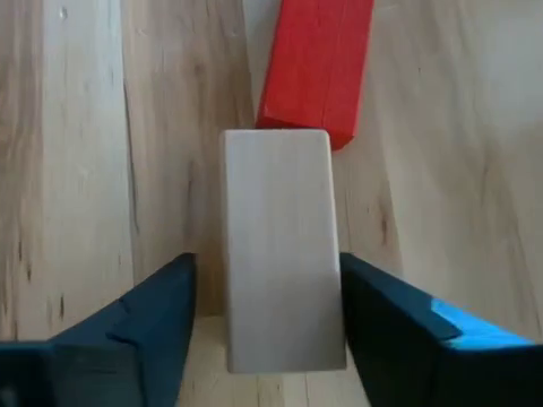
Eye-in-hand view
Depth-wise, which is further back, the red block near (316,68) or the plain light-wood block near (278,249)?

red block

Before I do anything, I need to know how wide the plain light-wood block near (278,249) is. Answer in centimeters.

2.9

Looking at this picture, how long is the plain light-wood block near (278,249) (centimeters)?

6.2

